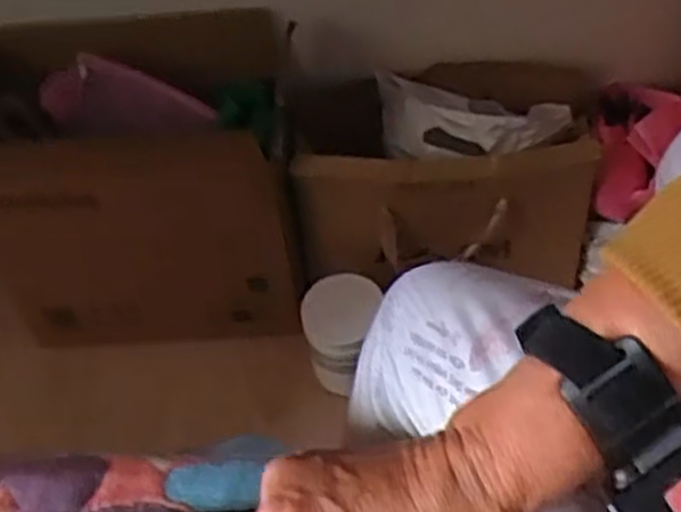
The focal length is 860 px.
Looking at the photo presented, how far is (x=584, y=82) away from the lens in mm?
1171

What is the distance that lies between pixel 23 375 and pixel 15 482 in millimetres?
759

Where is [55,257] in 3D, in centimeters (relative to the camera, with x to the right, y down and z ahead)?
(-34.3, 0.1, 104.5)

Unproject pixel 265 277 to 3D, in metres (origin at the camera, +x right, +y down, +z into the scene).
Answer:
(-0.094, 0.027, 1.096)

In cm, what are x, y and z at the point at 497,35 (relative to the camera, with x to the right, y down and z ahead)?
(23.1, -32.4, 124.9)

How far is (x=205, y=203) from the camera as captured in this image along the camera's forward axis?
3.269ft

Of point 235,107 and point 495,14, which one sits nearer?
point 235,107

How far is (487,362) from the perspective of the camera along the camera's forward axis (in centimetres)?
45.5

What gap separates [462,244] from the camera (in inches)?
41.34

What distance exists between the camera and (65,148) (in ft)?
2.998

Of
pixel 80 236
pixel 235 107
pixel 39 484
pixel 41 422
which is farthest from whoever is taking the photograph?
pixel 41 422

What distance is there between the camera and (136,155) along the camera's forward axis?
36.37 inches

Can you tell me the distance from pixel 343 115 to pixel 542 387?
80.3cm

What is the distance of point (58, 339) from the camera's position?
1.144 m

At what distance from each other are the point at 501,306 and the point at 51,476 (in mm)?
255

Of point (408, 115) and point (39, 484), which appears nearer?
point (39, 484)

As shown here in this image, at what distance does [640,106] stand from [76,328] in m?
0.776

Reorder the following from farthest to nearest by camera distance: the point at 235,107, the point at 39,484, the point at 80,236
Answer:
the point at 80,236
the point at 235,107
the point at 39,484

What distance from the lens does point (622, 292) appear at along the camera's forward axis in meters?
0.330

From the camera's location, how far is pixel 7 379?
1.161 m

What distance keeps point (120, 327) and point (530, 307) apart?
781mm

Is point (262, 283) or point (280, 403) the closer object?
point (262, 283)

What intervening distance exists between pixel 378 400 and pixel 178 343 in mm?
664
